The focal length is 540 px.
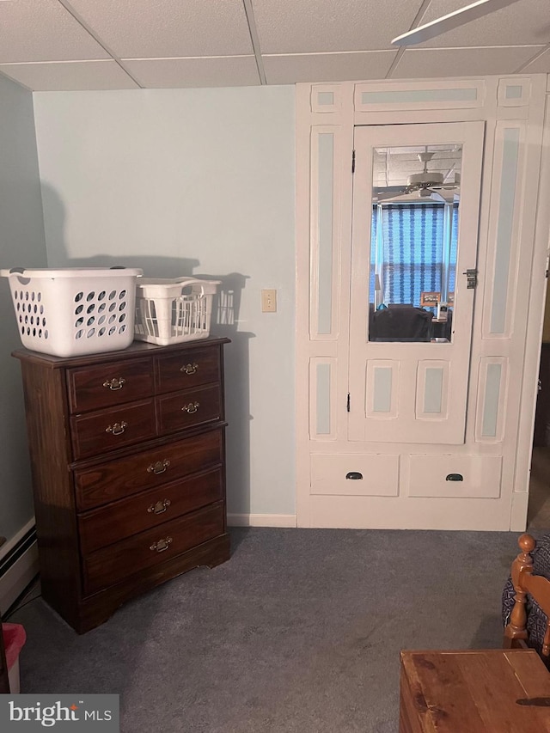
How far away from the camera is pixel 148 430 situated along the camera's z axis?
2189mm

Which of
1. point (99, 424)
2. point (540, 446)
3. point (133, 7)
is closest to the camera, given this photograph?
point (133, 7)

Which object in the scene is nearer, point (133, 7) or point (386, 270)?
point (133, 7)

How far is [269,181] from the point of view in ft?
8.59

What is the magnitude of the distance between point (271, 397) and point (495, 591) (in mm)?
1358

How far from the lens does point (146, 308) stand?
2.29 meters

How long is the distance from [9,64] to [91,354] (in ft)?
4.09

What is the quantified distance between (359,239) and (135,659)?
79.3 inches

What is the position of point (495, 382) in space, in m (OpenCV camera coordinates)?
(1.11, 0.08, 2.72)

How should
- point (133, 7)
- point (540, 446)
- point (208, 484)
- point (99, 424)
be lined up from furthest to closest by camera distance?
point (540, 446)
point (208, 484)
point (99, 424)
point (133, 7)

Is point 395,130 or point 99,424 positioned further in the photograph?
point 395,130

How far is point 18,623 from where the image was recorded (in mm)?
2172

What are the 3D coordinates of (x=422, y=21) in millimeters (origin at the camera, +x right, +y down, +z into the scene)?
(507, -1185, 1864)

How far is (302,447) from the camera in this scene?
112 inches

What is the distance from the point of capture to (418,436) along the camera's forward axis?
9.13ft

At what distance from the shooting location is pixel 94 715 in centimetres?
165

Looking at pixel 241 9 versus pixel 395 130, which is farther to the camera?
pixel 395 130

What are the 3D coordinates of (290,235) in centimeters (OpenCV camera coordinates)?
(7, -64, 266)

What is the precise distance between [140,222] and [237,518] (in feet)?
5.32

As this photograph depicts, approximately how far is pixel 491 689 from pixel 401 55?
2180mm

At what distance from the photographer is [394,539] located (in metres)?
2.79

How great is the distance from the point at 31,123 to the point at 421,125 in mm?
1824

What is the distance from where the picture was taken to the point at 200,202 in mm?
2646
